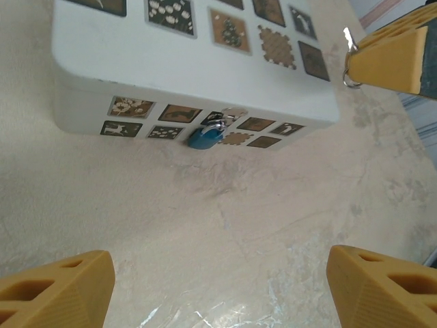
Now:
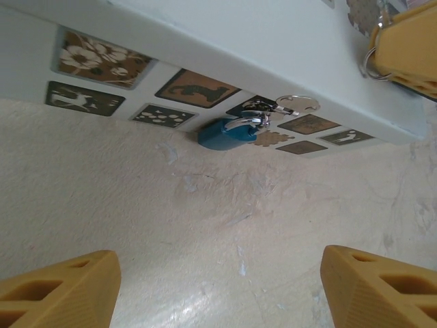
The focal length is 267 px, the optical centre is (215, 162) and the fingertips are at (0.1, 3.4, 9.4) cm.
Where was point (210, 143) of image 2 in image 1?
[195, 145]
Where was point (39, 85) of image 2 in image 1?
[100, 124]
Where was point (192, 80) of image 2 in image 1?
[175, 109]
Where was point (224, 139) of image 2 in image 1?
[203, 140]
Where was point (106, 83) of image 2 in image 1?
[132, 117]
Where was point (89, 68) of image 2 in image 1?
[124, 111]
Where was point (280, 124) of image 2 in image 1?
[237, 126]
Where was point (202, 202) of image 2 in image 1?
[193, 183]
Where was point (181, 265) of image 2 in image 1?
[183, 221]
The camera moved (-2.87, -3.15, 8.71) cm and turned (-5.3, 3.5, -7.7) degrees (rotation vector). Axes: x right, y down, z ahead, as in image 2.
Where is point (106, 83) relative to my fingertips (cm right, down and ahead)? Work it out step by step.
In image 1: (132, 117)
Lens distortion: too large to triangulate
Depth ≈ 9.8 cm
Right of the camera = (x - centre x) * depth / focal length = (106 - 215) * 9.8 / 267 = -4.0 cm
Down from the camera = (y - centre y) * depth / focal length = (83 - 162) * 9.8 / 267 = -2.9 cm
From the fingertips = (right, down, depth) - fingertips = (-4.0, -2.9, 9.8) - (0.1, 3.4, 9.4) = (-4.1, -6.3, 0.4) cm
Between the fingers? no
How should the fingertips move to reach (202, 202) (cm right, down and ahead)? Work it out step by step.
In image 1: (193, 183)
Lens distortion: small
Without the rotation = (193, 183) rotated by (5.3, -3.5, 7.7) degrees = (176, 154)
Parallax in y = 154 - 202 = -48 px
Pixels from centre = 154 - 162 = -8 px
Depth = (focal length * move down - pixels from centre * move ahead) / parallax = (267 * (-3.15) - (-8) * 8.71) / (-48) = (-841.05 - (-69.68)) / (-48) = -771.37 / (-48) = 16.1 cm
Right of the camera = (x - centre x) * depth / focal length = (202 - 215) * 16.1 / 267 = -0.8 cm
Down from the camera = (y - centre y) * depth / focal length = (202 - 162) * 16.1 / 267 = 2.4 cm
From the fingertips = (right, down, depth) - fingertips = (-0.8, 2.4, 16.1) - (0.1, 3.4, 9.4) = (-0.9, -1.0, 6.7) cm
Between the fingers? no
